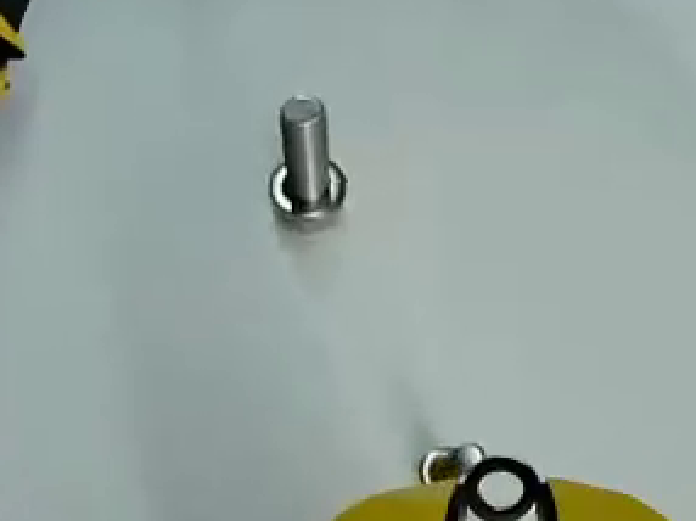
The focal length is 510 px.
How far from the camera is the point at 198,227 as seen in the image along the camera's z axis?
0.253 m

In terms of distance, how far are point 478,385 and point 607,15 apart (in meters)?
0.338

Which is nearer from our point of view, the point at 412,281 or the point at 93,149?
the point at 412,281

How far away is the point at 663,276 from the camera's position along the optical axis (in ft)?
0.781

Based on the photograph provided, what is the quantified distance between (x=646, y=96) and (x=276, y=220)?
26.7 cm

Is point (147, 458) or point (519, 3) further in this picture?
point (519, 3)

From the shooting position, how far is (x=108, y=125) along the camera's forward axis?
0.290m

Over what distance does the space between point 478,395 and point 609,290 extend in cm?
9.0

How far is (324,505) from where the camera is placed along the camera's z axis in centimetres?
19.1

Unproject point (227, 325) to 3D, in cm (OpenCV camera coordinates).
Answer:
(-5.5, 2.9, 22.9)

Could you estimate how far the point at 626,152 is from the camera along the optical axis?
28.0 centimetres

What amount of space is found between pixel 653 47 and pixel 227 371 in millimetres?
391

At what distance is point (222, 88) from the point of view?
0.302 metres

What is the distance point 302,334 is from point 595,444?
0.139 m

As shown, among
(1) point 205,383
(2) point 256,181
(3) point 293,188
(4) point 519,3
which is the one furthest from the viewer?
(4) point 519,3

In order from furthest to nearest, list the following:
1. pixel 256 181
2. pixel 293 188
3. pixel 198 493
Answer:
1. pixel 256 181
2. pixel 293 188
3. pixel 198 493

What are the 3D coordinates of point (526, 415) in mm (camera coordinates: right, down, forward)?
(75, 68, 207)

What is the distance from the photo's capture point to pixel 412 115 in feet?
0.953

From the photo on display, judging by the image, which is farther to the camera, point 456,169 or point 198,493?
point 456,169

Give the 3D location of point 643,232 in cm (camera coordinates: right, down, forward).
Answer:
(16.3, -1.6, 25.2)

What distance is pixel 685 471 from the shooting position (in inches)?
7.40

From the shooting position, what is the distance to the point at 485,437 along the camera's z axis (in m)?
0.203

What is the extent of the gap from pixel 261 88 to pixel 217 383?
178 millimetres
